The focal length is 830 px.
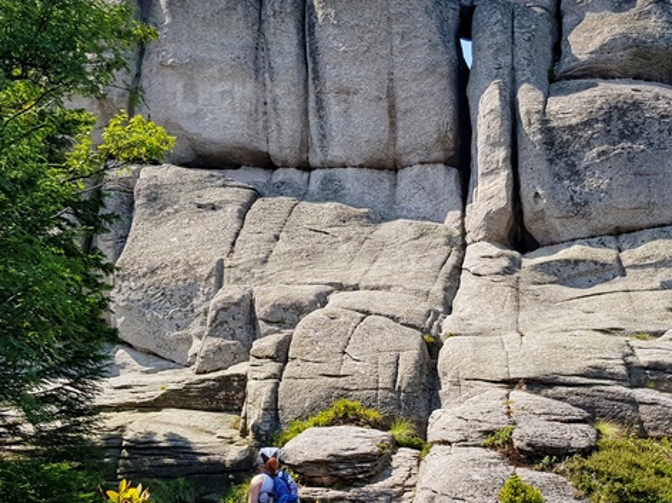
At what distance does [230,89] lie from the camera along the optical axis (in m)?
24.9

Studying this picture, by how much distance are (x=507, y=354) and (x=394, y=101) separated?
34.4 ft

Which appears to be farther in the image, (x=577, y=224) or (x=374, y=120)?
(x=374, y=120)

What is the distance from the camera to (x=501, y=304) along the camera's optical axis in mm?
18631

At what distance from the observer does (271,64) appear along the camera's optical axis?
25.1 metres

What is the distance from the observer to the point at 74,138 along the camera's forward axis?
50.1 feet

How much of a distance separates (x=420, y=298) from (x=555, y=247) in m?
3.92

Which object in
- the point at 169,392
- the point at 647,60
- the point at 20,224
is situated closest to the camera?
the point at 20,224

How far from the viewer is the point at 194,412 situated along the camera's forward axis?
710 inches

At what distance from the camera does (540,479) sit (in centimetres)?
1214

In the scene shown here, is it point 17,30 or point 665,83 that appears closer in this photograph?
point 17,30

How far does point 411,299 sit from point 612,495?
8.06 metres

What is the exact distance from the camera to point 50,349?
469 inches

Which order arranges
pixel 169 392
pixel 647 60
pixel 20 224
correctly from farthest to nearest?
1. pixel 647 60
2. pixel 169 392
3. pixel 20 224

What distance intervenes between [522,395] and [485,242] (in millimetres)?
6944

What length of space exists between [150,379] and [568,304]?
32.2 ft

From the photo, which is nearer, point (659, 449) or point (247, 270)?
point (659, 449)

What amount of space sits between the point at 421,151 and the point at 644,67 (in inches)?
261

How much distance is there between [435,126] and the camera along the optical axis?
23.7 m

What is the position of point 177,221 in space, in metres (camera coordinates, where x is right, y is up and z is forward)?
(-4.12, 0.77, 22.75)

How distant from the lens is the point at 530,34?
23452 mm

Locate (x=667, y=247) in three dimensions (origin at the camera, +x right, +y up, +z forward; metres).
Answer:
(7.96, 0.12, 19.14)

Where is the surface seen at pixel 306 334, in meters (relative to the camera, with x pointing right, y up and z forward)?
(-0.61, -1.77, 17.82)
